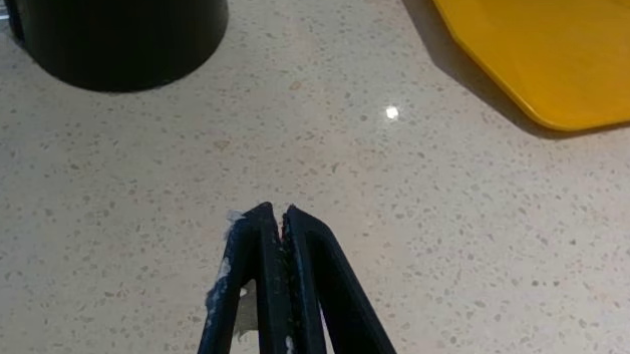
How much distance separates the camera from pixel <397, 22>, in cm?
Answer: 45.1 centimetres
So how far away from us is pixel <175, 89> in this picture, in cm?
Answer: 39.5 centimetres
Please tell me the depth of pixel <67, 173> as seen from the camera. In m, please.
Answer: 0.348 metres
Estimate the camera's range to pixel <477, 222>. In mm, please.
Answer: 369 millimetres
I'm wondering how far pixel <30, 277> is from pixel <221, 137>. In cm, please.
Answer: 13.3 centimetres
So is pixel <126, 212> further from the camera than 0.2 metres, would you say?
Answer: yes
